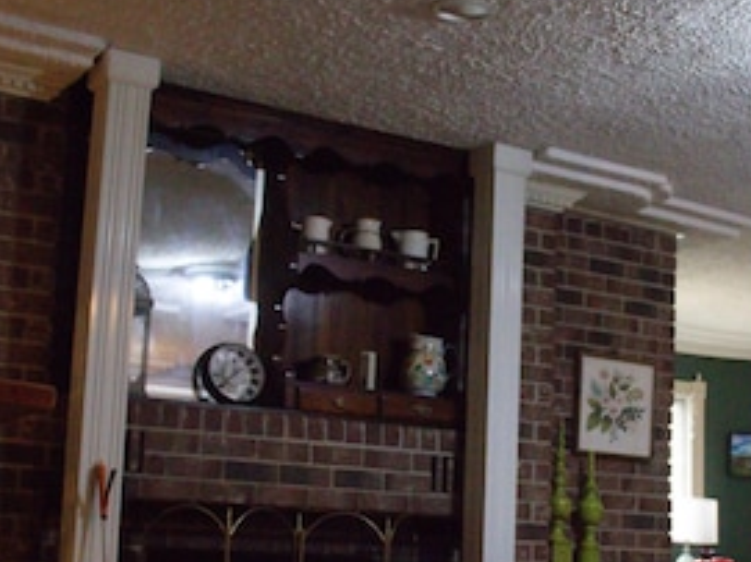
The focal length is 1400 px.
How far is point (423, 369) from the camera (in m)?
5.637
